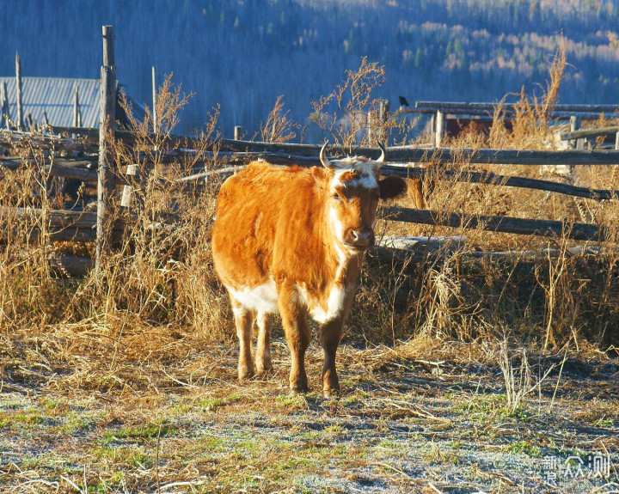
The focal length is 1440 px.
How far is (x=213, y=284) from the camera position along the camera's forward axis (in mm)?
14133

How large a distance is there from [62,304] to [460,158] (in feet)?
14.8

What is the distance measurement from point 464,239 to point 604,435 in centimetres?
554

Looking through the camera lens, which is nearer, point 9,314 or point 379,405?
point 379,405

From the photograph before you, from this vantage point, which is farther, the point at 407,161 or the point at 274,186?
the point at 407,161

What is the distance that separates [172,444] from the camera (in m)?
8.26

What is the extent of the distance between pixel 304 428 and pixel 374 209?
5.79ft

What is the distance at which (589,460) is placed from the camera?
26.0ft

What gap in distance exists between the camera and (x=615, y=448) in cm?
834

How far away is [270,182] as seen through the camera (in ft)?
38.7

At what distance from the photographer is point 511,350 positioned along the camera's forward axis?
1227 centimetres

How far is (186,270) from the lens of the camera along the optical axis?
14250mm

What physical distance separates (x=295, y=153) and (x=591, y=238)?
3.45m

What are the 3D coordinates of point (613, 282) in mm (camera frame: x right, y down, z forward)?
(2966, 344, 14070)

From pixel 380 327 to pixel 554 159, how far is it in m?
3.77

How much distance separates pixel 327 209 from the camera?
10.1m

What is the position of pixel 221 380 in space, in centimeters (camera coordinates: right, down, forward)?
(-69, 104, 1130)

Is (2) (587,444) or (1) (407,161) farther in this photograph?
(1) (407,161)

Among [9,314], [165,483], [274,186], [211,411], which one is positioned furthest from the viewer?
[9,314]

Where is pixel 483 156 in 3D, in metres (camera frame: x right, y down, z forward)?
(1.91, -0.99, 15.81)

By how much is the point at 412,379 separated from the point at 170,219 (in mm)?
4663

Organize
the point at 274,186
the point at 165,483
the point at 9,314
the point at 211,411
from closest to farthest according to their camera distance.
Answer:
the point at 165,483
the point at 211,411
the point at 274,186
the point at 9,314

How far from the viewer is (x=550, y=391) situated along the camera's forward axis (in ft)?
35.6
